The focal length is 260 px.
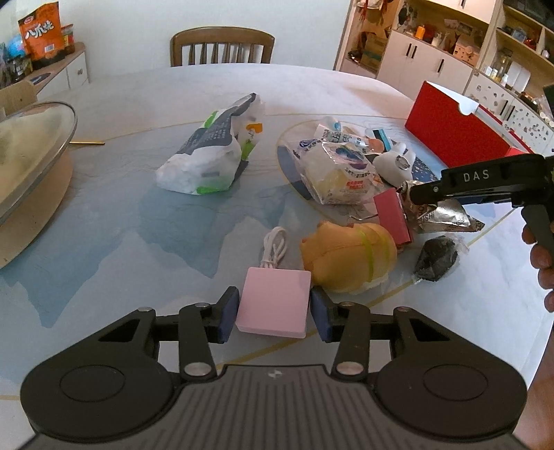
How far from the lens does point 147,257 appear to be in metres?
0.183

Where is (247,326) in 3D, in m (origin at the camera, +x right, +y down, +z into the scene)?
(-0.014, 0.051, 0.131)

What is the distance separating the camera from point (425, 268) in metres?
0.200

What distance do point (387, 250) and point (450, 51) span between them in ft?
8.934

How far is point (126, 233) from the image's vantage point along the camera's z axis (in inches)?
7.61

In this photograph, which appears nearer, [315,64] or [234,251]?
[234,251]

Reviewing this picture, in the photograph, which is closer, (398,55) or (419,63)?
(419,63)

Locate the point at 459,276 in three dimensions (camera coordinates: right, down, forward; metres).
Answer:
(0.195, 0.048, 0.219)

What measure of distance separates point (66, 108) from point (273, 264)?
0.283m

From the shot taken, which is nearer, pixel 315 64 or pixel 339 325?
pixel 339 325

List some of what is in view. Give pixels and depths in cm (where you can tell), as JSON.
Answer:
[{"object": "pink square power bank", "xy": [275, 301], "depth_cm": 13.8}, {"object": "white cable", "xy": [275, 248]}, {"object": "wooden chair", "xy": [222, 36], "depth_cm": 90.5}, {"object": "orange plush toy", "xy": [349, 256], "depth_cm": 15.7}, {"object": "red block", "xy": [393, 216], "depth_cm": 21.9}, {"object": "white plastic bag", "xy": [207, 152], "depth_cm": 19.3}]

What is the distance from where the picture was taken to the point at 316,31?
106.9cm

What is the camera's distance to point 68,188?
213 millimetres

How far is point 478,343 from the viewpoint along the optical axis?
0.171m

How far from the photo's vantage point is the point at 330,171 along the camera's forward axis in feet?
0.718

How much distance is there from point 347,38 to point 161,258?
3413 mm

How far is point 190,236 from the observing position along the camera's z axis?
0.667 ft

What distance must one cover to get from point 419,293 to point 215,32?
1.221 m
